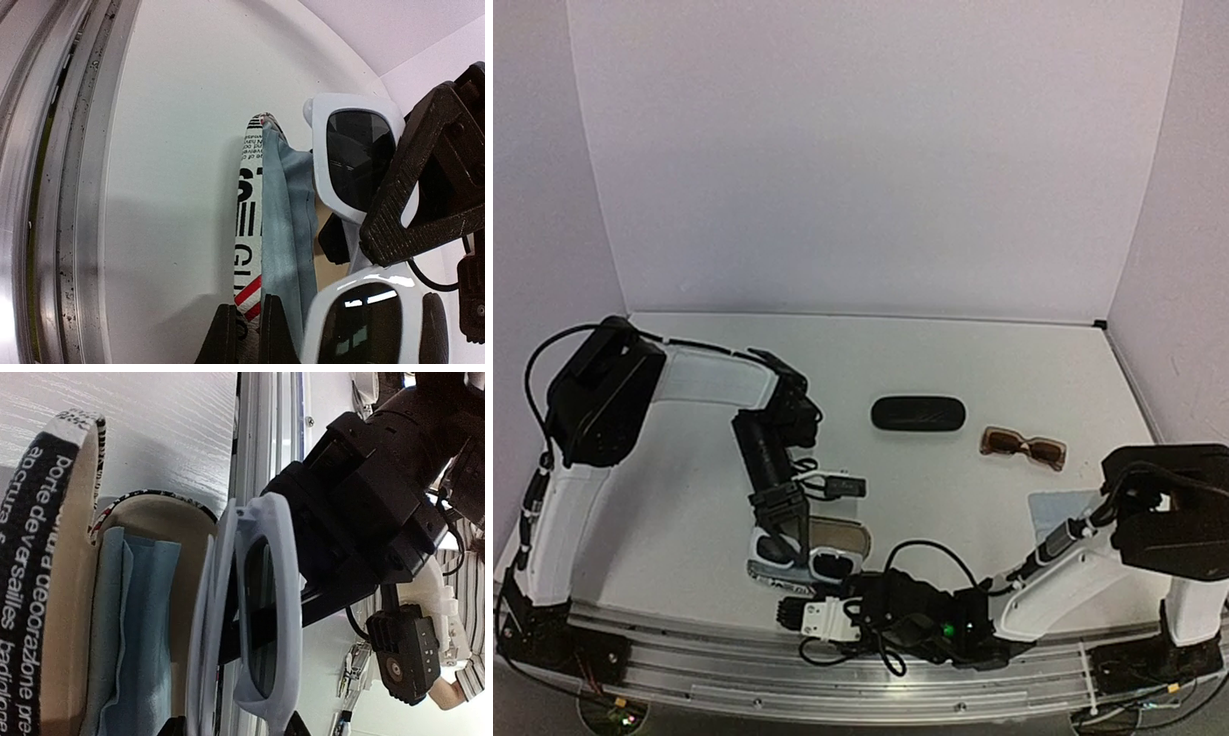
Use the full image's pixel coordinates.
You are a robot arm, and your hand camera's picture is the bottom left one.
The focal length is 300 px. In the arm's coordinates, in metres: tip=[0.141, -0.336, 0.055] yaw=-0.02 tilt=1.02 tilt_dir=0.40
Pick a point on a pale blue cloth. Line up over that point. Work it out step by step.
Pale blue cloth: at (131, 660)
Going straight down, the gripper lands at: (167, 708)
Gap right in the picture ≈ -0.012 m
Gap up in the picture ≈ 0.023 m
Picture right, in the arm's axes = (cos(yaw), sin(yaw)) = (cos(-0.02), sin(-0.02)) = (1.000, -0.020)
Picture up, in the arm's axes = (-sin(yaw), cos(yaw)) = (0.020, 1.000)
Move = gap right * picture right + gap up * picture up = -0.012 * (1.000, -0.020) + 0.023 * (0.020, 1.000) = (-0.012, 0.023) m
New position = tip + move = (0.141, -0.336) + (-0.012, 0.023) = (0.129, -0.313) m
Length of the move = sqrt((-0.012)^2 + 0.023^2) = 0.026 m
Lined up to begin with (within 0.02 m)? 0.026 >= 0.02, so no
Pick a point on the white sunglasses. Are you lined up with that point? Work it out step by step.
White sunglasses: at (255, 634)
Going straight down, the gripper lands at: (167, 708)
Gap right in the picture ≈ 0.002 m
Gap up in the picture ≈ 0.036 m
Picture right, in the arm's axes = (cos(yaw), sin(yaw)) = (cos(-0.02), sin(-0.02)) = (1.000, -0.020)
Picture up, in the arm's axes = (-sin(yaw), cos(yaw)) = (0.020, 1.000)
Move = gap right * picture right + gap up * picture up = 0.002 * (1.000, -0.020) + 0.036 * (0.020, 1.000) = (0.003, 0.036) m
New position = tip + move = (0.141, -0.336) + (0.003, 0.036) = (0.144, -0.300) m
Length of the move = sqrt(0.003^2 + 0.036^2) = 0.036 m
Lined up (within 0.02 m)? 0.036 >= 0.02, so no
